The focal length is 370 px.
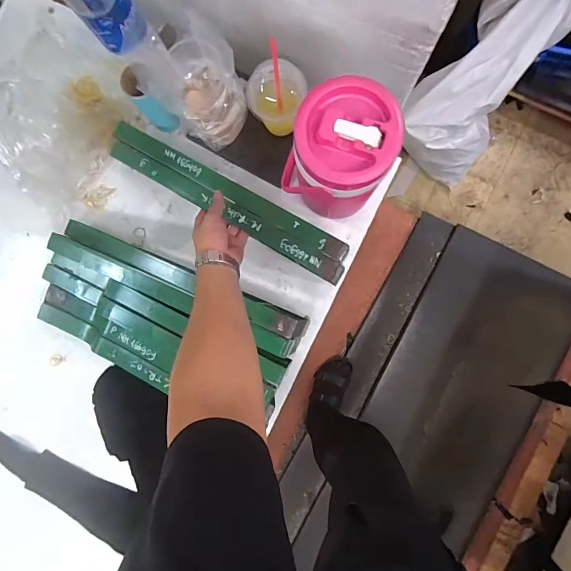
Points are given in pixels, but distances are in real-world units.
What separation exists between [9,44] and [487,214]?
4.865 ft

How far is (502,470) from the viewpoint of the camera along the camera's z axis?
4.142ft

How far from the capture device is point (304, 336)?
27.49 inches

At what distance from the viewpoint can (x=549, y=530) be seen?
4.279 feet

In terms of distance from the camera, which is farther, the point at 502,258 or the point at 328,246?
the point at 502,258

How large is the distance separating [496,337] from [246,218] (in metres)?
1.049

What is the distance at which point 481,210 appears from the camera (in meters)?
1.426

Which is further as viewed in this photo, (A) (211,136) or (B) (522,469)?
(B) (522,469)

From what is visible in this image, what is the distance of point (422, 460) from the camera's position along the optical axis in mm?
1218

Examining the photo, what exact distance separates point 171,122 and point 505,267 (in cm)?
112.3

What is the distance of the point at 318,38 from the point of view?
0.696m

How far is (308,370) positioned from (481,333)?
23.57 inches

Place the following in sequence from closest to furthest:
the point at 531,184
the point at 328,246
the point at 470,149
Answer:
the point at 328,246, the point at 470,149, the point at 531,184

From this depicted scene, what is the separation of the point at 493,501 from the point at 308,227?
1.274m

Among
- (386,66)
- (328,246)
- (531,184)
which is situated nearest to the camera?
(328,246)

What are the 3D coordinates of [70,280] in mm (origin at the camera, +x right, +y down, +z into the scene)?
(-398, -9, 693)

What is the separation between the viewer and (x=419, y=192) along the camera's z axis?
1.423 metres

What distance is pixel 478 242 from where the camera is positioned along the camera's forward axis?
48.53 inches

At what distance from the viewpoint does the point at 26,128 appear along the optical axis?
57.6cm

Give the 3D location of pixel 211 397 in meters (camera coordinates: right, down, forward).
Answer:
(-0.069, 0.103, 0.347)

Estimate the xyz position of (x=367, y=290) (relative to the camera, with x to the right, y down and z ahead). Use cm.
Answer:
(28.6, 1.7, 131.2)

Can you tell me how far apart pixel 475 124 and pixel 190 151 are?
94.0 cm
